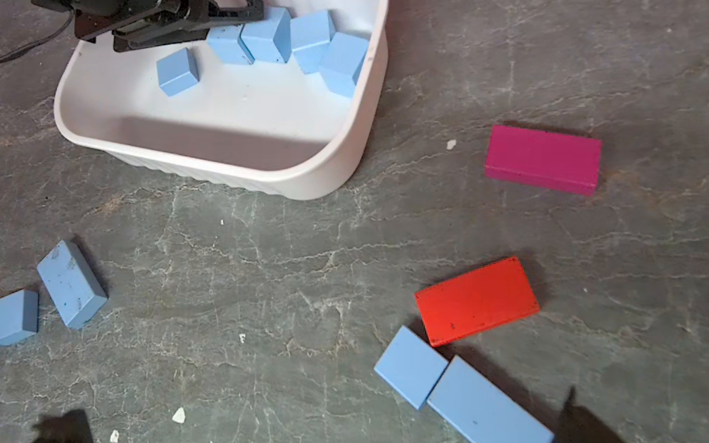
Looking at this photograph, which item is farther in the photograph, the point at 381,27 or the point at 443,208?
the point at 443,208

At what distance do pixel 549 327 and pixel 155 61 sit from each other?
366mm

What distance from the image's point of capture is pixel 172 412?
0.309 meters

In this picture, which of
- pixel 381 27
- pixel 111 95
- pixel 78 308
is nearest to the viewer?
pixel 381 27

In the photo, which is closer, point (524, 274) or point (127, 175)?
point (524, 274)

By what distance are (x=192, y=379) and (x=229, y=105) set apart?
193 millimetres

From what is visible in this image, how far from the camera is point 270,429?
292 millimetres

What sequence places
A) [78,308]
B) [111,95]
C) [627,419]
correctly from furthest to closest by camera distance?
[111,95]
[78,308]
[627,419]

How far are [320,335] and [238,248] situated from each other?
8.4 cm

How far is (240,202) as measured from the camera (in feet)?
1.134

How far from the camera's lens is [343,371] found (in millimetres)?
292

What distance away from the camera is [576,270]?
280 millimetres

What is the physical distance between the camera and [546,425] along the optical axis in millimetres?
261

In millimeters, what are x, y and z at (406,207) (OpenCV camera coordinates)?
(32, -10, 314)

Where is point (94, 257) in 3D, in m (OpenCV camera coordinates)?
(-0.205, 0.025, 0.361)

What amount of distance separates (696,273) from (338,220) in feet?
0.652

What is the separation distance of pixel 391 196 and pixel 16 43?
0.457 m

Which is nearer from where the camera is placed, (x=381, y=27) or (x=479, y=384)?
(x=479, y=384)

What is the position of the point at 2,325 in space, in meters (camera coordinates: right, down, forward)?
(-0.266, 0.072, 0.344)

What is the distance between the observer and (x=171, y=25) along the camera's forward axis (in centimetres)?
27.1

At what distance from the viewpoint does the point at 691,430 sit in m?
0.247

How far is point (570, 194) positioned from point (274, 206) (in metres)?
0.191

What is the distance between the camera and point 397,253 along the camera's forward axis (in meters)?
0.306
